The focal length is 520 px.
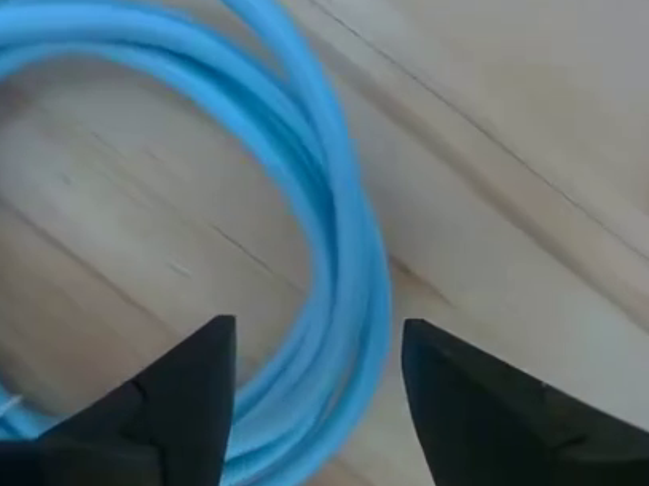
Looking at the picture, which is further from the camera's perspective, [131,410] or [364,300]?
[364,300]

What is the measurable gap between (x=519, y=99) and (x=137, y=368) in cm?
11.5

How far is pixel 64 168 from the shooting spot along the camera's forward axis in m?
0.125

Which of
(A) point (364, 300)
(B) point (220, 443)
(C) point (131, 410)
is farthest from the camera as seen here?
(A) point (364, 300)

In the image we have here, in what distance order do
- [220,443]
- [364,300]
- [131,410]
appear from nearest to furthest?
[131,410] < [220,443] < [364,300]

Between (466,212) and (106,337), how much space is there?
97 millimetres

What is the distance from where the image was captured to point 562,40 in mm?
117

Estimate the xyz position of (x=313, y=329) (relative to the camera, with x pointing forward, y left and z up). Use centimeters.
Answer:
(11.4, 0.3, -1.9)

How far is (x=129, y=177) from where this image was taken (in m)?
0.125

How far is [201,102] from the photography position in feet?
0.345

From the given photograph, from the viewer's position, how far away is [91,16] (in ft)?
0.321

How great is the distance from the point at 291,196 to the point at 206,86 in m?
0.028

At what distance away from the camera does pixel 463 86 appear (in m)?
0.119

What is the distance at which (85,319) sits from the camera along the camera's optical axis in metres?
0.132

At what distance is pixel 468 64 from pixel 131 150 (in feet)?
0.265

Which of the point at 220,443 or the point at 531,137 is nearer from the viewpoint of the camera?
the point at 220,443

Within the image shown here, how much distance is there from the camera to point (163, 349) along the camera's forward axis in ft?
0.436

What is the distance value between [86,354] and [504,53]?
0.127 m

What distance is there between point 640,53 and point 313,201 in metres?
0.077

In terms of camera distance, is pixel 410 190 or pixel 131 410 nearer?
pixel 131 410

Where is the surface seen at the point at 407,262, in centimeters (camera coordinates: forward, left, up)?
(12.7, -2.0, -0.5)

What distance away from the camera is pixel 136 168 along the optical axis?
0.407 feet

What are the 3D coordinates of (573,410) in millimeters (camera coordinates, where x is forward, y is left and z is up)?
(68, -31, -21)
